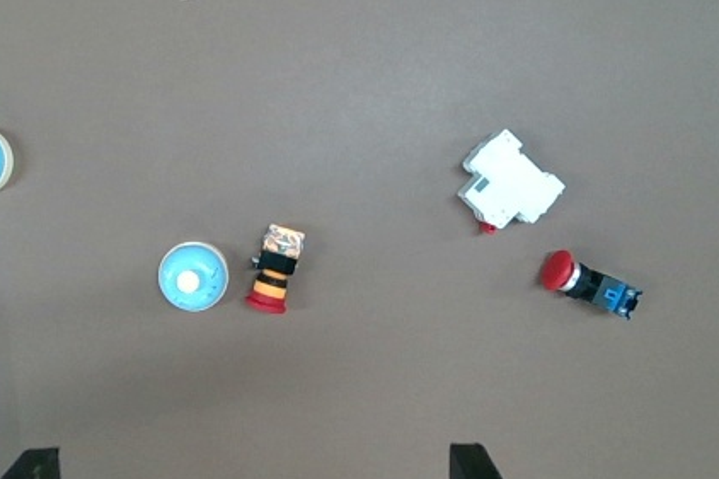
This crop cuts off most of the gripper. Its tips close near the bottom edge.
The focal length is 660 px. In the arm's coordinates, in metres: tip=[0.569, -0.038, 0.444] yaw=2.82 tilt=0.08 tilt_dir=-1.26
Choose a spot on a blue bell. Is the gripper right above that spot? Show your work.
Blue bell: pixel (195, 278)
Where the gripper would land: (306, 256)
Offset right in the image ≈ -0.095 m
Offset up in the image ≈ -0.014 m
Image right, in the arm's axes = (cos(yaw), sin(yaw)) = (cos(2.82), sin(2.82)) = (-0.949, 0.316)
Image up, in the arm's axes = (-sin(yaw), cos(yaw)) = (-0.316, -0.949)
Move = offset right × image right + offset up × image up = -0.095 × (-0.949, 0.316) + (-0.014) × (-0.316, -0.949) = (0.095, -0.017) m
Target = tip + move = (0.569, -0.038) + (0.095, -0.017) = (0.664, -0.055) m
Length of the move = √(0.095² + (-0.017)²) = 0.097 m
Lined up (within 0.02 m)? 0.097 ≥ 0.02, so no
